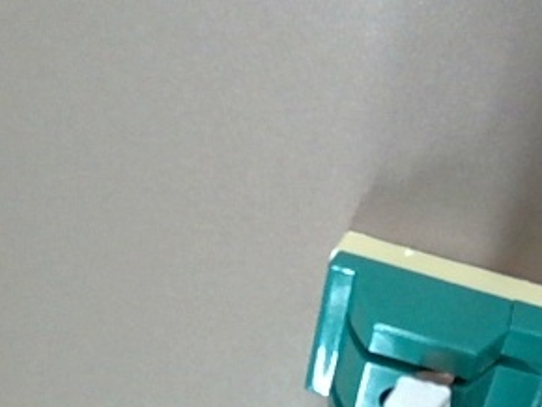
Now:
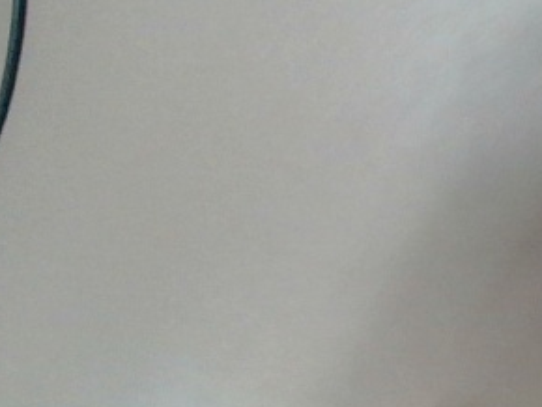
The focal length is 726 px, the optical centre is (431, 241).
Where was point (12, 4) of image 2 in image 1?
out of view
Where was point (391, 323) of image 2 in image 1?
out of view
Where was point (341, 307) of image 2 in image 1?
out of view
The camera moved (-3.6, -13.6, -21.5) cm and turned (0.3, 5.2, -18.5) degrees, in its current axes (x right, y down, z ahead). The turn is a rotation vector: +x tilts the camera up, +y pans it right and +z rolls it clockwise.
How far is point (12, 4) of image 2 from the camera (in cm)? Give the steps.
In image 1: out of view, so can't triangulate
Depth: about 39.3 cm
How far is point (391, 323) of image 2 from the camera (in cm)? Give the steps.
In image 1: out of view, so can't triangulate
Depth: about 41.1 cm
